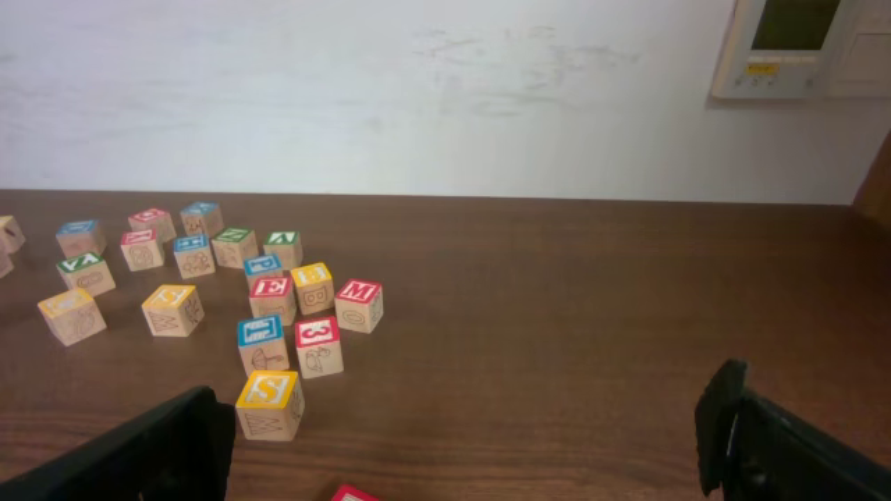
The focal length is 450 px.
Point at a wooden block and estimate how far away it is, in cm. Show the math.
Pixel: (270, 405)
Edges: (270, 370), (270, 440)
Span in the image = 440 - 370 = 70 px
Actual span ~ 4.3 cm
Distance = focal length * actual span / span in the image = 450 * 4.3 / 70 = 27.6 cm
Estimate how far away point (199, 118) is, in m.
0.59
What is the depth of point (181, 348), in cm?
35.7
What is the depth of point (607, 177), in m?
0.62
